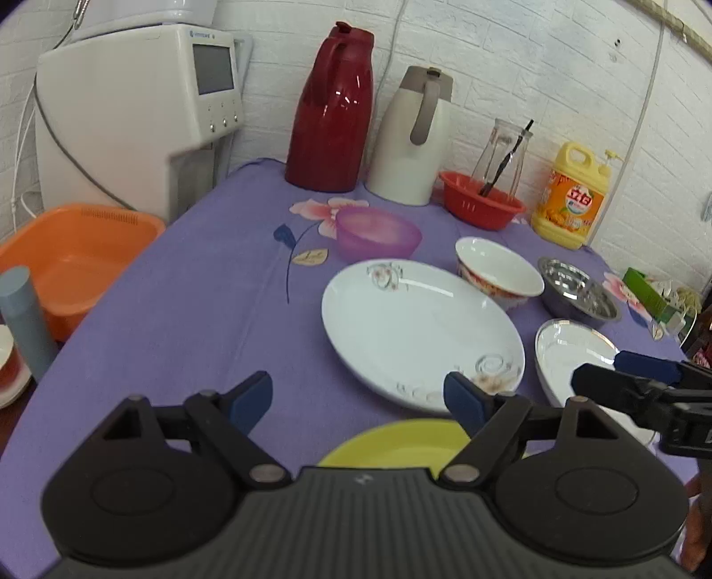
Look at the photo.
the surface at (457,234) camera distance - 20 in.
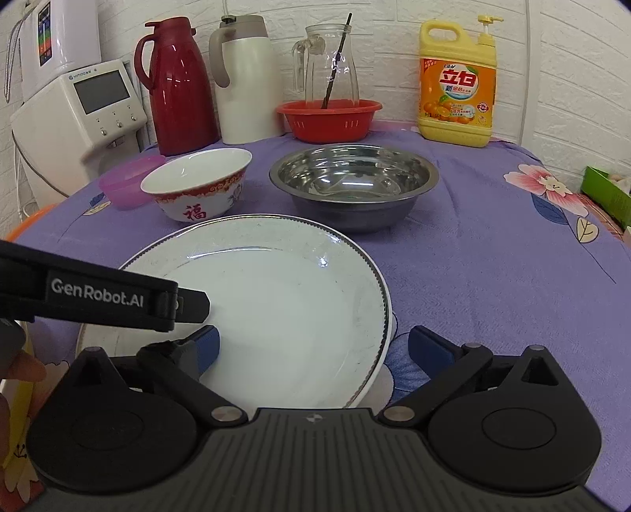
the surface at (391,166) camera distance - 10 in.
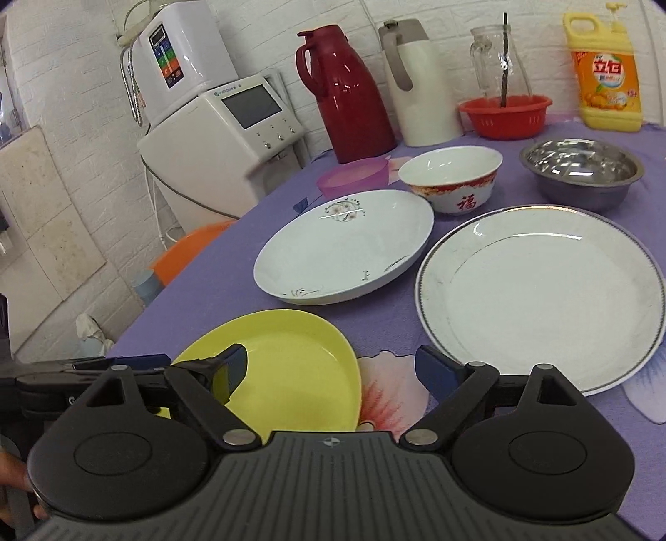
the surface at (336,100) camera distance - 22 in.
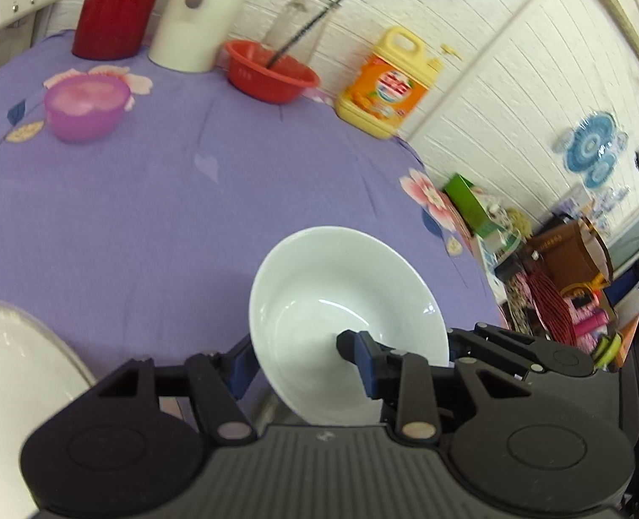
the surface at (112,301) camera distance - 7 in.
